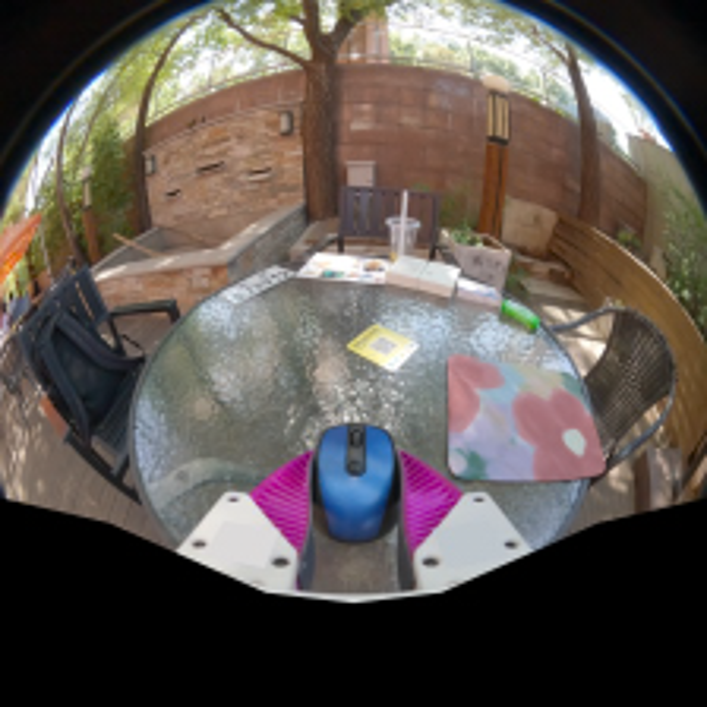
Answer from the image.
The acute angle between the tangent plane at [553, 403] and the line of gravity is 90°.
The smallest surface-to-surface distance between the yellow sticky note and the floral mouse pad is 5cm.
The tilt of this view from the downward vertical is 49°.
